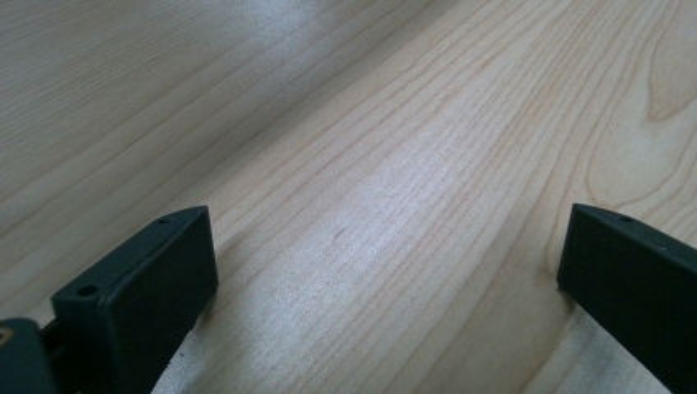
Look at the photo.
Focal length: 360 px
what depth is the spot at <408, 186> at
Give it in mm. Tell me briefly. In this image, the depth of the spot at <408, 186> is roughly 87 mm.
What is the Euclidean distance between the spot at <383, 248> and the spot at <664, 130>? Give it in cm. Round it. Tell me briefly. Measured point to point, the spot at <383, 248> and the spot at <664, 130> are 8 cm apart.
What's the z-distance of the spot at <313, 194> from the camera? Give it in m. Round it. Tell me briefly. The estimated depth of the spot at <313, 194> from the camera is 0.09 m.
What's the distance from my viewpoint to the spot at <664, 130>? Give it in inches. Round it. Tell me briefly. The spot at <664, 130> lies at roughly 4 in from the camera.
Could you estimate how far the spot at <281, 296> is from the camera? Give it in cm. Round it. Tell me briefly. From where the picture was taken, the spot at <281, 296> is about 8 cm away.
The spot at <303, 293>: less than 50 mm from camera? no
